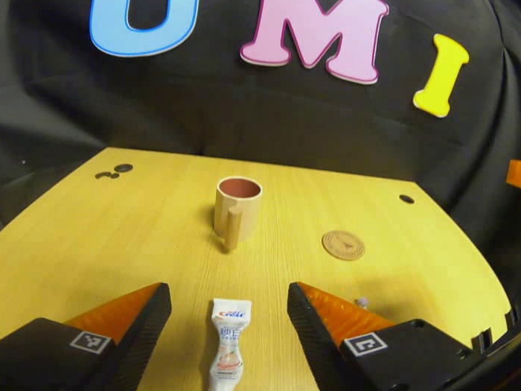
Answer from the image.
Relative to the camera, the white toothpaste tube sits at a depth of 0.20 m.
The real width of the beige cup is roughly 0.07 m.
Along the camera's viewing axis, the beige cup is 0.34 m out.
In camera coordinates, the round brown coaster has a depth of 0.41 m.
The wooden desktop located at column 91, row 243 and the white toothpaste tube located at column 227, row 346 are 0.30 m apart.
